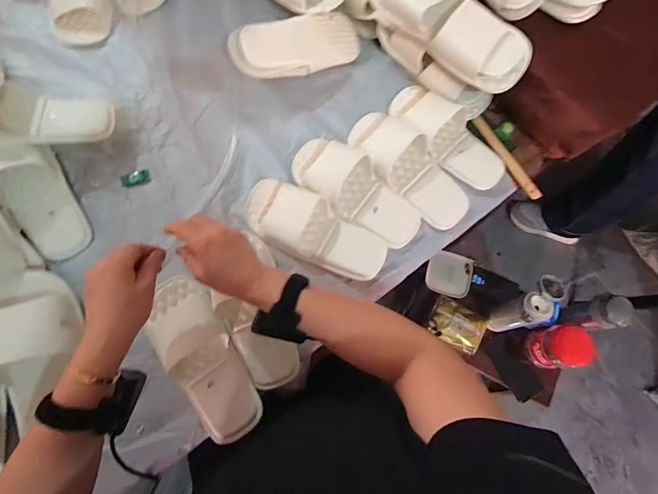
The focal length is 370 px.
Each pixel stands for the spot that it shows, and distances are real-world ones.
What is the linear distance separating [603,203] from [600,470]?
78.5 centimetres

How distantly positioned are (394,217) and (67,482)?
51.0 centimetres

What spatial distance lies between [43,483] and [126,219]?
0.373 meters

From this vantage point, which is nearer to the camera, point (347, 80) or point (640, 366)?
point (347, 80)

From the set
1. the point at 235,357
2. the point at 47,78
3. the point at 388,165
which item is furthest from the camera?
the point at 47,78

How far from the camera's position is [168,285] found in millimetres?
552

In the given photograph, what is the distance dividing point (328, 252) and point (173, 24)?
1.773 ft

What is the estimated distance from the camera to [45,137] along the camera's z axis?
1.895ft

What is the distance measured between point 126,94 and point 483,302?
940 millimetres

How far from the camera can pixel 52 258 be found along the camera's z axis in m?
0.572

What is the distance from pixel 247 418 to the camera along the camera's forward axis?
0.504m

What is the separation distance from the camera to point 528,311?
76.1 centimetres

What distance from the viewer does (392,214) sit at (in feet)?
1.956

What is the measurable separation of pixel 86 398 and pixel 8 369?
8.48 inches

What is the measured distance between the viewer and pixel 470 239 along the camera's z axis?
1313mm

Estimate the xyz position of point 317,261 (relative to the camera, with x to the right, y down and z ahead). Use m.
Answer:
(-0.019, 0.022, 0.580)

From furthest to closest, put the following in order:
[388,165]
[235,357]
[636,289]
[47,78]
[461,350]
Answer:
[636,289] > [461,350] > [47,78] > [388,165] > [235,357]

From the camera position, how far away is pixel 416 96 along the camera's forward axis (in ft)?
2.180

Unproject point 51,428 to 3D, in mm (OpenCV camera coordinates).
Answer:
(-264, 173, 352)

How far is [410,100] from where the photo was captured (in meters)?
0.665

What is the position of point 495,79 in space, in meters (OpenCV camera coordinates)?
(0.263, -0.264, 0.581)

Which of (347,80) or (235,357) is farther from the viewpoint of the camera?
(347,80)

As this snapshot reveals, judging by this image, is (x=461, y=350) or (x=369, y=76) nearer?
(x=369, y=76)
